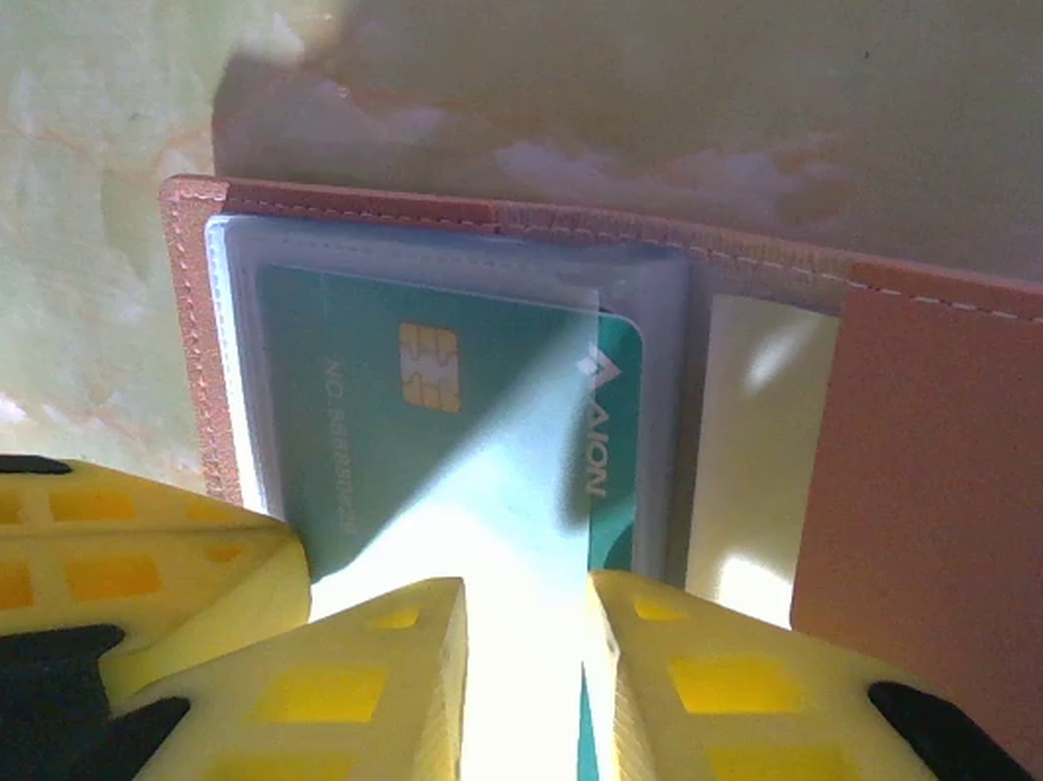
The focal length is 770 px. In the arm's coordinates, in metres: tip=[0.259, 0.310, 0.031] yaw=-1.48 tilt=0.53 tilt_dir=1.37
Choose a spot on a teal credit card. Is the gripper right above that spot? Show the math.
Teal credit card: pixel (454, 428)
Spot straight below the gripper: (541, 595)
Gap right in the picture ≈ -0.011 m
Gap up in the picture ≈ 0.021 m
Picture right, in the arm's axes = (cos(yaw), sin(yaw)) = (cos(-1.48), sin(-1.48)) = (0.091, -0.996)
Picture up, in the arm's axes = (-sin(yaw), cos(yaw)) = (0.996, 0.091)
Move = gap right × picture right + gap up × picture up = -0.011 × (0.091, -0.996) + 0.021 × (0.996, 0.091) = (0.020, 0.013) m
New position = tip + move = (0.259, 0.310) + (0.020, 0.013) = (0.279, 0.323) m
Length of the move = √(0.020² + 0.013²) = 0.024 m
Lined up (within 0.02 m)? 0.024 ≥ 0.02, so no
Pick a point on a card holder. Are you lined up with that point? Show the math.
Card holder: pixel (969, 556)
Spot straight below the gripper: (541, 595)
Gap right in the picture ≈ 0.045 m
Gap up in the picture ≈ 0.012 m
Picture right, in the arm's axes = (cos(yaw), sin(yaw)) = (cos(-1.48), sin(-1.48)) = (0.091, -0.996)
Picture up, in the arm's axes = (-sin(yaw), cos(yaw)) = (0.996, 0.091)
Move = gap right × picture right + gap up × picture up = 0.045 × (0.091, -0.996) + 0.012 × (0.996, 0.091) = (0.016, -0.044) m
New position = tip + move = (0.259, 0.310) + (0.016, -0.044) = (0.275, 0.266) m
Length of the move = √(0.016² + (-0.044)²) = 0.047 m
Lined up (within 0.02 m)? 0.047 ≥ 0.02, so no
